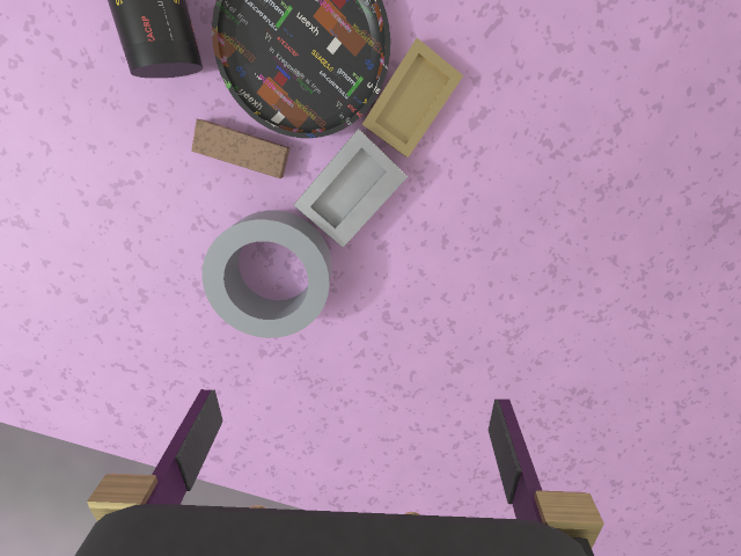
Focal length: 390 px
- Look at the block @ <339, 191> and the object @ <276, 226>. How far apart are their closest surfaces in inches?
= 0.4
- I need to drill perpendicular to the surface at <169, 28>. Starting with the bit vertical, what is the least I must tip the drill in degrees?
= 42
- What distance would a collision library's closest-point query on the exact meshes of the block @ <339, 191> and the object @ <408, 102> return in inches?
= 0.2
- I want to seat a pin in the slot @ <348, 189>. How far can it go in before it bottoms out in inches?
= 0.5
